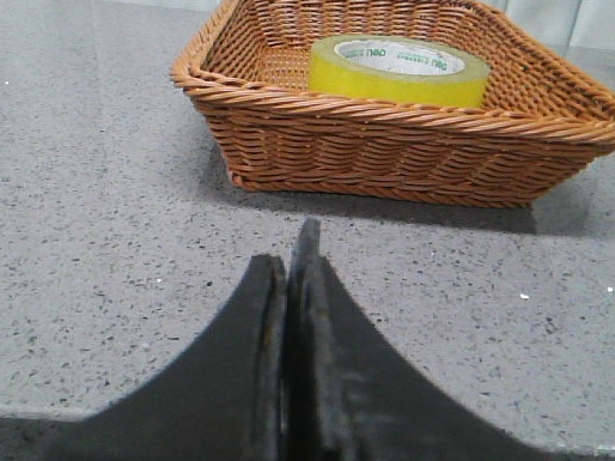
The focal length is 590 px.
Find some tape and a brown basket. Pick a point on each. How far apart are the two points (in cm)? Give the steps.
Tape: pixel (348, 76), depth ≈ 33.1 cm
Brown basket: pixel (548, 119), depth ≈ 28.1 cm
Difference in the image plane ≈ 9.5 cm
Depth difference = 33.1 - 28.1 = 5.0 cm
Distance = √(difference in the image plane² + depth difference²) = √(9.5² + 5.0²) = 10.7 cm
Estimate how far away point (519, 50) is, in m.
0.440
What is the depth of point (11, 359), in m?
0.202
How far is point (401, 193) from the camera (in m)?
0.323
